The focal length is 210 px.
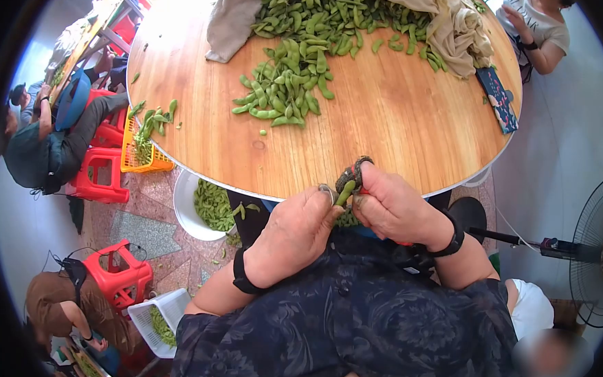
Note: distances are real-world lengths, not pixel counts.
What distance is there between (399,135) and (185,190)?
79.3 cm

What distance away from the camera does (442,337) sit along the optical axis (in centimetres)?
13.8

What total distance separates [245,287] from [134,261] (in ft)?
4.36

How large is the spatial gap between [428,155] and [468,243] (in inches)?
5.88

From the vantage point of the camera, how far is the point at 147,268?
3.478 ft

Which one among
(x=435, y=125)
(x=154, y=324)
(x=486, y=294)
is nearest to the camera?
(x=486, y=294)

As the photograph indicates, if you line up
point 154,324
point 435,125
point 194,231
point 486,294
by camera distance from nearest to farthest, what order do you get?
point 486,294 → point 435,125 → point 194,231 → point 154,324

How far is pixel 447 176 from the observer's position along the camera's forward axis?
0.28 meters

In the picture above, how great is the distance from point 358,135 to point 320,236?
157 millimetres

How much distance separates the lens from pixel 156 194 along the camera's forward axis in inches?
43.95

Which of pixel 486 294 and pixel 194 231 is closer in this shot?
pixel 486 294

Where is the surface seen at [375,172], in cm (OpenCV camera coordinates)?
(7.5, -1.7, 20.6)

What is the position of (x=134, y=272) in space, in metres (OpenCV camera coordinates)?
(-1.067, 0.515, 0.936)

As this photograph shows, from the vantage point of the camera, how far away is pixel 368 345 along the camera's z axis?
0.16 metres

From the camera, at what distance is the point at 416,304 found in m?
0.18

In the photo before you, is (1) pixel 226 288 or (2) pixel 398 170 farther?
(2) pixel 398 170

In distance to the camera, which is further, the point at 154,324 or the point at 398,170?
the point at 154,324

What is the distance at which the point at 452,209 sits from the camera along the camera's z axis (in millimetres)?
969

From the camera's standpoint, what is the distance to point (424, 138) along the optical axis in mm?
286

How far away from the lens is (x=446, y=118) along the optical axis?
284 millimetres

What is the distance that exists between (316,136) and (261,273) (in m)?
0.20

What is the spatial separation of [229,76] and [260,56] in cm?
6.4

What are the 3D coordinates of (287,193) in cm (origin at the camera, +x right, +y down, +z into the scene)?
(-2.0, 0.7, 29.4)
